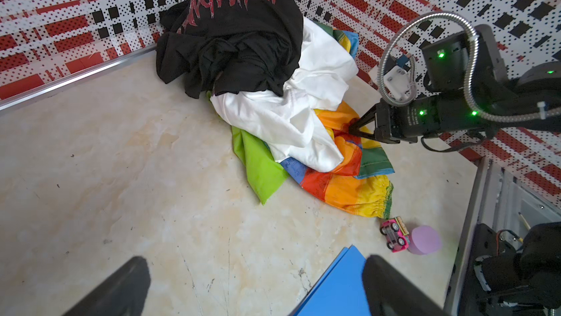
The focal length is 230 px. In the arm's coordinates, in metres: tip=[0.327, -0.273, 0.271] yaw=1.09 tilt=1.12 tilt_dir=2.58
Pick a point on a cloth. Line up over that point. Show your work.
Cloth: pixel (346, 187)
Where the gripper would land: (220, 306)
Error right in the picture ≈ 0.210 m
Error up in the picture ≈ 0.161 m
Picture right, in the arm's axes = (cos(yaw), sin(yaw)) = (cos(1.09), sin(1.09)) = (0.462, 0.887)
Picture up, in the arm's axes = (-sin(yaw), cos(yaw)) = (-0.887, 0.462)
Move = error right * picture right + error up * picture up = 0.210 * (0.462, 0.887) + 0.161 * (-0.887, 0.462) = (-0.046, 0.261) m
Target = tip + move = (0.327, -0.273) + (-0.046, 0.261) = (0.281, -0.012) m
Length of the move = sqrt((-0.046)^2 + 0.261^2) = 0.265 m
Lined up before the move (within 0.02 m)? 0.265 >= 0.02, so no
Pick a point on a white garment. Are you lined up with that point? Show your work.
White garment: pixel (298, 116)
Where the gripper would land: (220, 306)
Error right in the picture ≈ 0.107 m
Error up in the picture ≈ 0.243 m
Picture right, in the arm's axes = (cos(yaw), sin(yaw)) = (cos(1.09), sin(1.09)) = (0.462, 0.887)
Picture up, in the arm's axes = (-sin(yaw), cos(yaw)) = (-0.887, 0.462)
Move = error right * picture right + error up * picture up = 0.107 * (0.462, 0.887) + 0.243 * (-0.887, 0.462) = (-0.166, 0.207) m
Target = tip + move = (0.327, -0.273) + (-0.166, 0.207) = (0.161, -0.066) m
Length of the move = sqrt((-0.166)^2 + 0.207^2) = 0.265 m
Lined up (within 0.02 m)? 0.265 >= 0.02, so no
